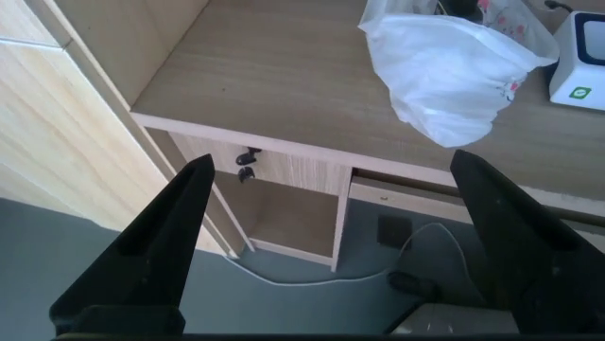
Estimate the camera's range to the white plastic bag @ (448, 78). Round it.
33 centimetres.
